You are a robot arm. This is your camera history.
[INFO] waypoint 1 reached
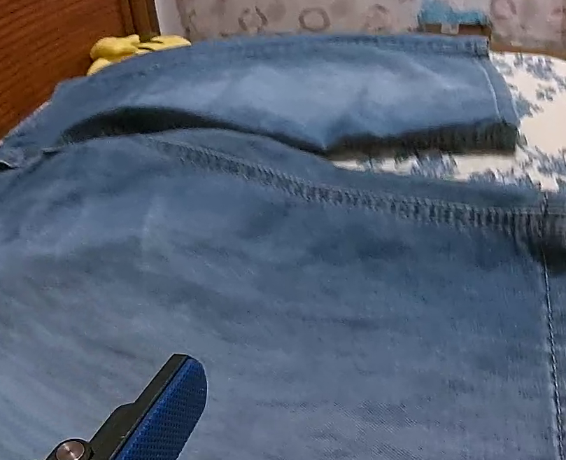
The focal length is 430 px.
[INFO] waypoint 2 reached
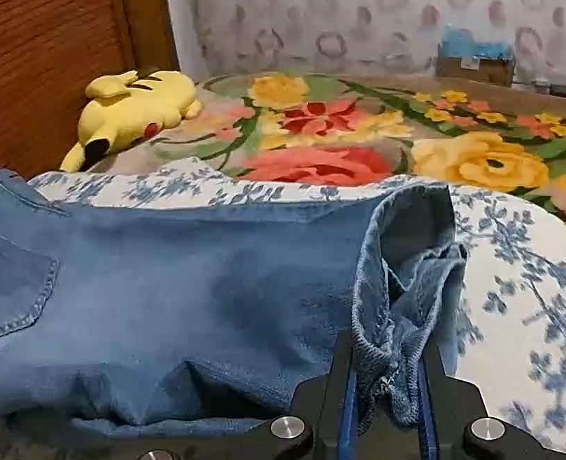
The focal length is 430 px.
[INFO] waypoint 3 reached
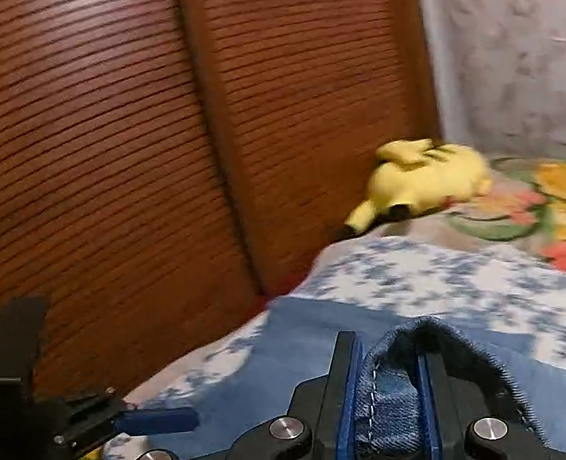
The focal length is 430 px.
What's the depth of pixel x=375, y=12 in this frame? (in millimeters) 1106
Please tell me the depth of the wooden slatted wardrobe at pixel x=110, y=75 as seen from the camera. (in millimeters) 761
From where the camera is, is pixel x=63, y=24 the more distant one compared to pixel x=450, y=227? No
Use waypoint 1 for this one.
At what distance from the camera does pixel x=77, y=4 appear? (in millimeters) 1003
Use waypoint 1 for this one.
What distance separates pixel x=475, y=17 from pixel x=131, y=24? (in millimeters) 1337
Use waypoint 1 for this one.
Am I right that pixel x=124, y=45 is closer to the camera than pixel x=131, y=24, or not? Yes
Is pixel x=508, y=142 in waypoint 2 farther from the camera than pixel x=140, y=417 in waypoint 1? Yes
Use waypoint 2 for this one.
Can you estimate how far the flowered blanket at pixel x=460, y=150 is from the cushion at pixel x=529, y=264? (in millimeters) 666
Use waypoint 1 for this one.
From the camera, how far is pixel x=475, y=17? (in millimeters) 1594
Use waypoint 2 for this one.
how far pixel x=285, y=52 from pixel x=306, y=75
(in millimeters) 768
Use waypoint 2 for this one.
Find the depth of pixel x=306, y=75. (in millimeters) 1333
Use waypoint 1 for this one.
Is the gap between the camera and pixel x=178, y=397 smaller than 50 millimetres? No
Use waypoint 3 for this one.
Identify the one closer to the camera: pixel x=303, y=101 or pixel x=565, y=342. pixel x=565, y=342
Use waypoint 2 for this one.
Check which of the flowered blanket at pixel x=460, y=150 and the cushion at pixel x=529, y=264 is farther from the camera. flowered blanket
